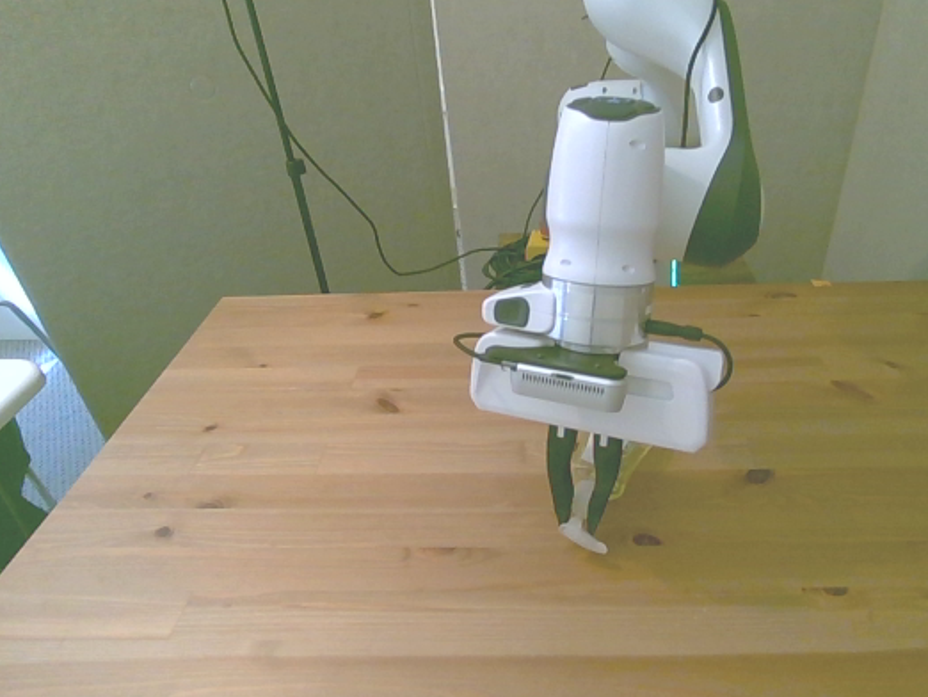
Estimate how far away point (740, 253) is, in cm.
58.0
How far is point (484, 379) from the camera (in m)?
0.581
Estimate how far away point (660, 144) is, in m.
0.488
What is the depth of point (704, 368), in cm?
51.5
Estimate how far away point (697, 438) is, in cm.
52.4
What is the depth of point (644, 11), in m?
0.624
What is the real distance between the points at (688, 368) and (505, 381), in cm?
15.0
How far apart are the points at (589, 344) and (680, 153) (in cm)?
18.5
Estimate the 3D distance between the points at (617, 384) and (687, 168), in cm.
18.4
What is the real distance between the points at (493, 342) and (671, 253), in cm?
16.7
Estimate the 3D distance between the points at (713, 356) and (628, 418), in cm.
8.1
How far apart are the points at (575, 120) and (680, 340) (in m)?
0.179
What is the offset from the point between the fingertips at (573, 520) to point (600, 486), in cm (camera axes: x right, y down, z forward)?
2.0, -3.5, -2.7
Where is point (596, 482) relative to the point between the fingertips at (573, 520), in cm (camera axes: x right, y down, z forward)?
1.7, -3.8, -2.9
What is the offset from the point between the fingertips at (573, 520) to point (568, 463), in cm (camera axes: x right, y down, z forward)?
-0.6, -5.3, -2.3
